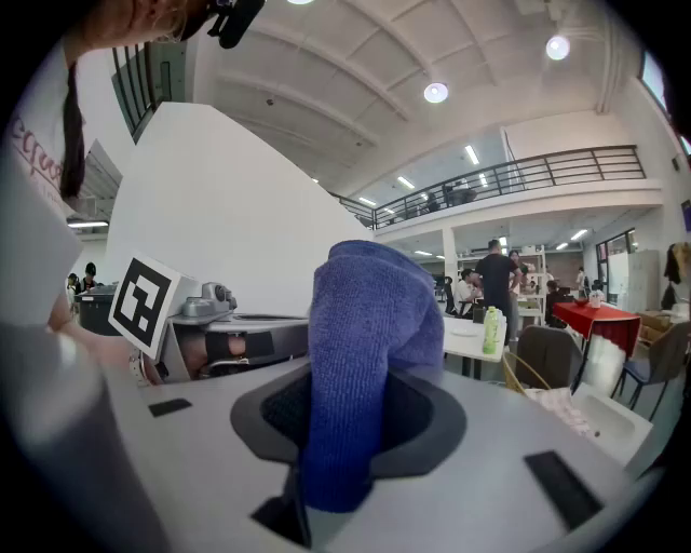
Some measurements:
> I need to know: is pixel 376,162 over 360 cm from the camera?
Yes.
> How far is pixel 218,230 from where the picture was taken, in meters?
Around 1.45 m.
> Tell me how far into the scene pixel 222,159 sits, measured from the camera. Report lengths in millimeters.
Its depth is about 1414 mm.
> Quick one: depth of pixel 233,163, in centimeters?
152 cm.
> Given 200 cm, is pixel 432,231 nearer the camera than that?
No.
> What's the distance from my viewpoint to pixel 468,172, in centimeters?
Maybe 504 cm.
